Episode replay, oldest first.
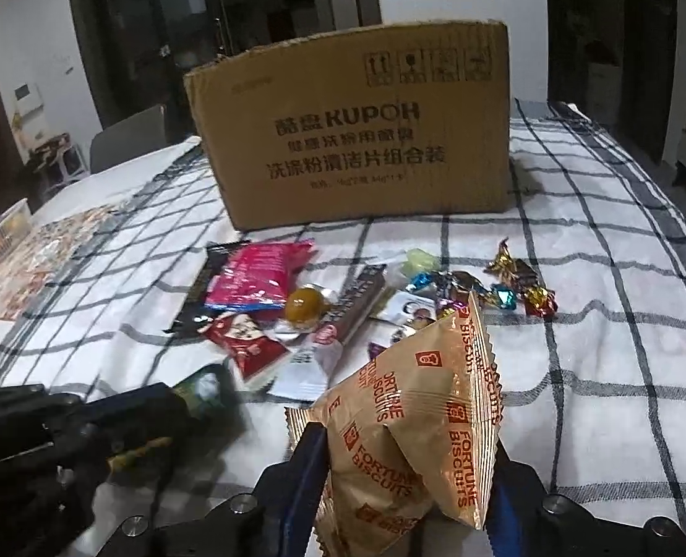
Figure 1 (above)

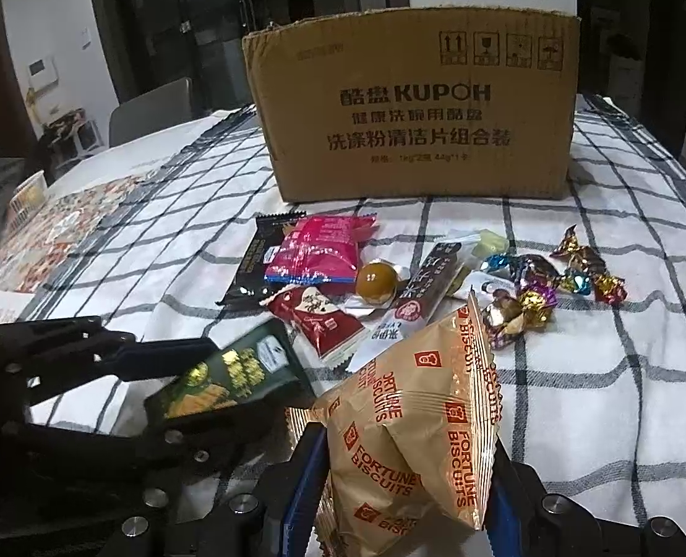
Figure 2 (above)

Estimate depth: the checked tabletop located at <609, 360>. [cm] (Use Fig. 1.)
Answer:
Approx. 15.7 cm.
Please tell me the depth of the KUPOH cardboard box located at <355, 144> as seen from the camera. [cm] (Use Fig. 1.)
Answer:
Approx. 26.7 cm.
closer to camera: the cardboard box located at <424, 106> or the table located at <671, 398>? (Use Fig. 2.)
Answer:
The table.
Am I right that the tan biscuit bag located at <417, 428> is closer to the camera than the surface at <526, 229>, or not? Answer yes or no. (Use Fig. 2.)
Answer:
Yes.
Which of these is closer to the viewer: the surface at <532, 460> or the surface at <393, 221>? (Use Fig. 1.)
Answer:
The surface at <532, 460>.
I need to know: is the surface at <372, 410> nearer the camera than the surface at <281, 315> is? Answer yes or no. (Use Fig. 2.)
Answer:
Yes.
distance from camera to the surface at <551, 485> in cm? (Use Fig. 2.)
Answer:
Approx. 11.7 cm.
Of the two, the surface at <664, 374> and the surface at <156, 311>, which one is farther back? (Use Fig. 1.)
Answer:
The surface at <156, 311>.
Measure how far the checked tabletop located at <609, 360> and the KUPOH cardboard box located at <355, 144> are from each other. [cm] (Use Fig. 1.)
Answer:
Approx. 21.8 cm.
